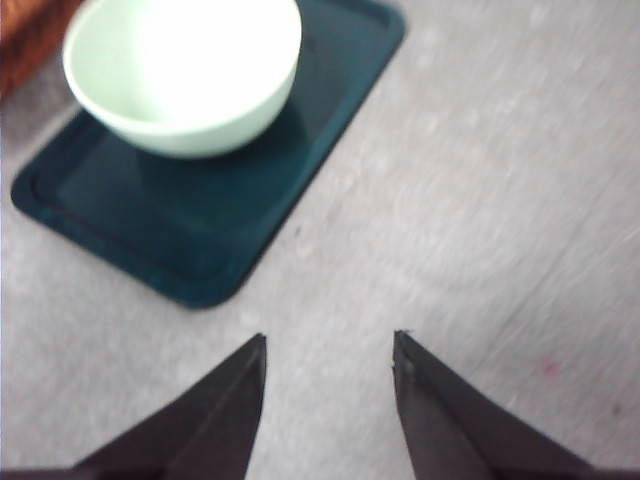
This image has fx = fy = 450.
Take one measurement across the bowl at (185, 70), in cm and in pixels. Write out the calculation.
Real size ≈ 12.1 cm
Edges: (66, 79), (293, 79)
Apparent size = 293 − 66 = 227 px
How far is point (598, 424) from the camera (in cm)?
22.9
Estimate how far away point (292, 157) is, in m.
0.294
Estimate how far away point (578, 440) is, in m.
0.226
